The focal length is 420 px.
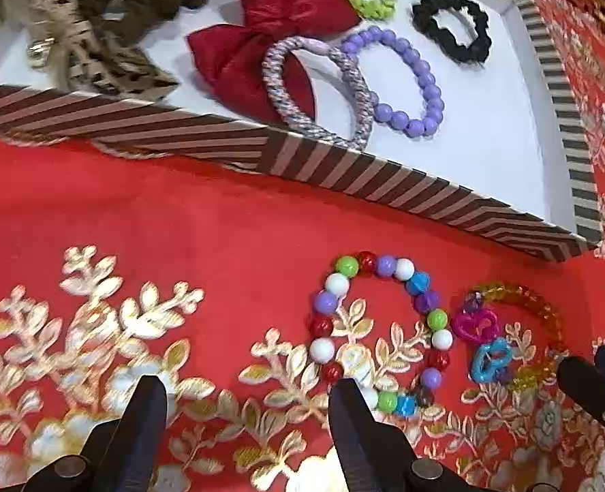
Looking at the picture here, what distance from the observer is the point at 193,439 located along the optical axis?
14.0 cm

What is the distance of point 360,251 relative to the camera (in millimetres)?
182

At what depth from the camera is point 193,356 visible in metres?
0.149

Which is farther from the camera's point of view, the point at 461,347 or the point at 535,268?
the point at 535,268

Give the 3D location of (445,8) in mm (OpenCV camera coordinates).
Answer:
(108, -173, 259)

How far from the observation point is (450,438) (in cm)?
16.9

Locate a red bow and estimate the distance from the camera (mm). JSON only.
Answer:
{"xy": [284, 21], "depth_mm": 187}

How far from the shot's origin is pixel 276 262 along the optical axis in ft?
0.558

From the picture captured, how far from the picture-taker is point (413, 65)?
22.5cm

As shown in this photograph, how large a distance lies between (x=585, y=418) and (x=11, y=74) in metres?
0.371

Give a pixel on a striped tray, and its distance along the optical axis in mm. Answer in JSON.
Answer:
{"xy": [339, 172], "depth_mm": 166}

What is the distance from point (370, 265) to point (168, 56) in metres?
0.138

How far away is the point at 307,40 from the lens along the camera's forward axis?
0.185m

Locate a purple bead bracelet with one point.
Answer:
(394,75)

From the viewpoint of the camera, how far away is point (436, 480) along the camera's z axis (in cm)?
7.3

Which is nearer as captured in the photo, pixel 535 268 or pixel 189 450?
pixel 189 450

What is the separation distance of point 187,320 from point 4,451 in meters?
0.092

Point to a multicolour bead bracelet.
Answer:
(377, 328)

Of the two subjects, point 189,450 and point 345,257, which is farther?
point 345,257

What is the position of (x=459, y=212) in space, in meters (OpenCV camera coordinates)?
(0.072, -0.016, 0.182)

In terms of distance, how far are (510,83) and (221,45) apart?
20.5 cm
